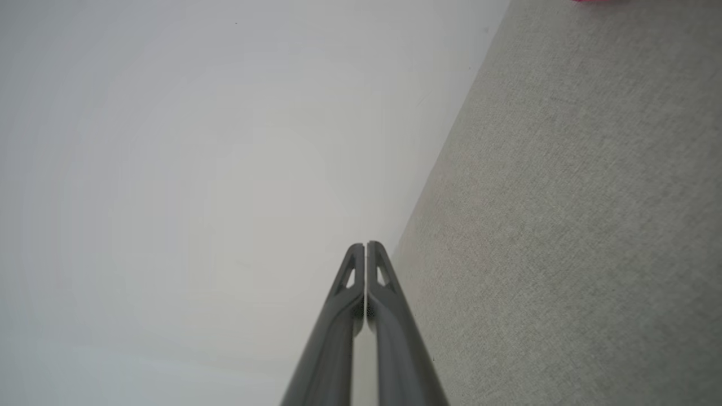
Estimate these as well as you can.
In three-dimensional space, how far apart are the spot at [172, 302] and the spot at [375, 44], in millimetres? 765 mm
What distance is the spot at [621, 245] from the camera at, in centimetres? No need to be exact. 14 cm
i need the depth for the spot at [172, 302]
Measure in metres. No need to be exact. 0.70 m
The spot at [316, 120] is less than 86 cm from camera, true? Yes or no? yes
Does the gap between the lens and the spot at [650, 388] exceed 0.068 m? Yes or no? yes
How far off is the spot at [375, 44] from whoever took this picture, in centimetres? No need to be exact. 50 cm
